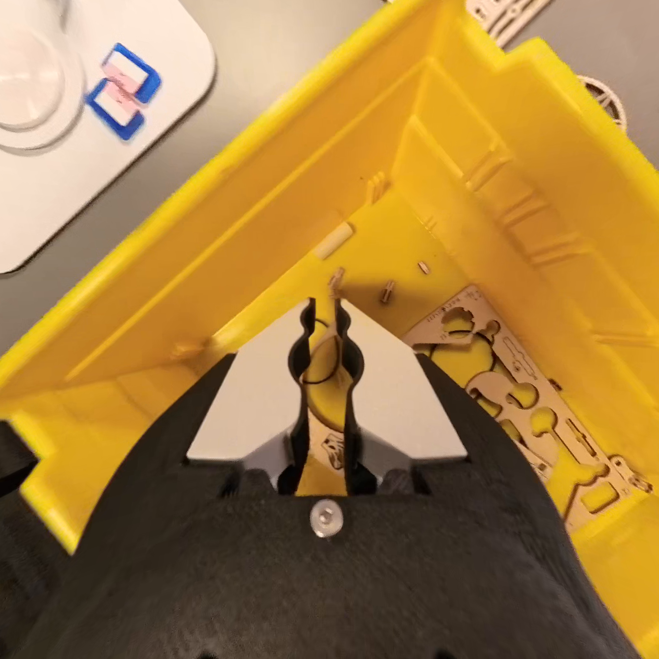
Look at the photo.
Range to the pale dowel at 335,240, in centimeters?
About 17.7 cm.

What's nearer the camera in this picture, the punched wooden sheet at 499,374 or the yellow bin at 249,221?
The yellow bin is closest.

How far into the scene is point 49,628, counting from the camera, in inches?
Maybe 1.6 in.

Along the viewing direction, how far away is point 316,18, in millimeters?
About 180 mm.

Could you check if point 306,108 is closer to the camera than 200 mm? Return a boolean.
True

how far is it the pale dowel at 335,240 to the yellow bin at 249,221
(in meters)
0.074 m or so.

